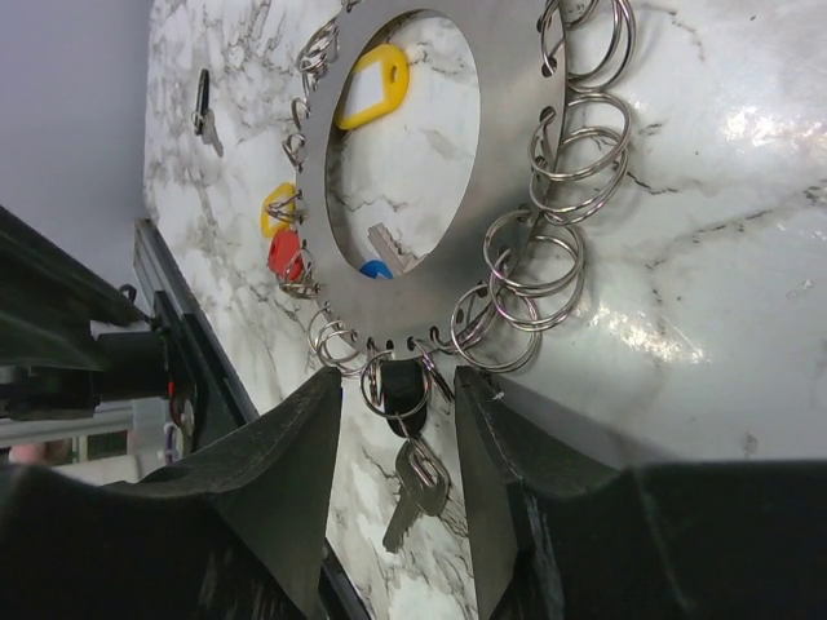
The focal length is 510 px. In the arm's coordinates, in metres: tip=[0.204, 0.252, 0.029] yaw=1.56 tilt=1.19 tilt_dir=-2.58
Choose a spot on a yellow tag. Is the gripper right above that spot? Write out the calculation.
Yellow tag: pixel (377, 84)
Where the gripper would land: (443, 375)
Offset right in the picture ~ -0.028 m
Offset up in the picture ~ 0.103 m
Picture right, in the arm's axes = (cos(yaw), sin(yaw)) = (cos(1.56), sin(1.56)) = (0.011, 1.000)
Picture up, in the arm's axes = (-sin(yaw), cos(yaw)) = (-1.000, 0.011)
Move = offset right * picture right + offset up * picture up = -0.028 * (0.011, 1.000) + 0.103 * (-1.000, 0.011) = (-0.103, -0.027) m
New position = tip + move = (0.204, 0.252) + (-0.103, -0.027) = (0.101, 0.225) m
Distance to move = sqrt((-0.103)**2 + (-0.027)**2) = 0.106 m
Lined up (within 0.02 m)? 0.106 >= 0.02, so no
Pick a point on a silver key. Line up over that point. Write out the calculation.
Silver key: pixel (423, 477)
Where the gripper would land: (443, 375)
Offset right in the picture ~ -0.015 m
Offset up in the picture ~ -0.036 m
Picture right, in the arm's axes = (cos(yaw), sin(yaw)) = (cos(1.56), sin(1.56)) = (0.011, 1.000)
Picture up, in the arm's axes = (-sin(yaw), cos(yaw)) = (-1.000, 0.011)
Move = offset right * picture right + offset up * picture up = -0.015 * (0.011, 1.000) + (-0.036) * (-1.000, 0.011) = (0.036, -0.015) m
New position = tip + move = (0.204, 0.252) + (0.036, -0.015) = (0.240, 0.237) m
Distance to move = sqrt(0.036**2 + (-0.015)**2) = 0.039 m
Lined up before moving (within 0.02 m)? 0.039 >= 0.02, so no
